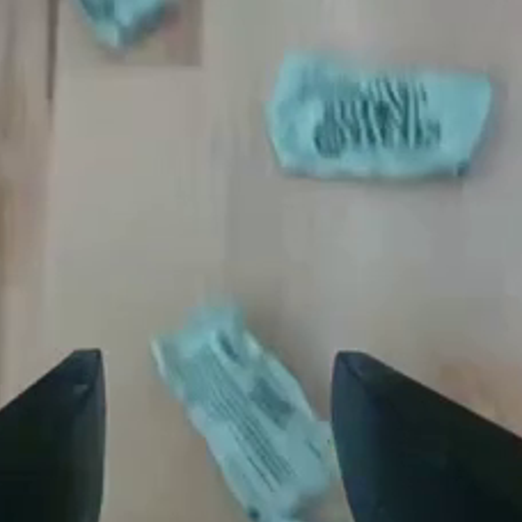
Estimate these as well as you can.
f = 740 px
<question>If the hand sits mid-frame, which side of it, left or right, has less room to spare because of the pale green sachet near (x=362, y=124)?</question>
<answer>Right</answer>
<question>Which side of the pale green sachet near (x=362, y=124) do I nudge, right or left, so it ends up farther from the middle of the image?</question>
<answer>Left</answer>
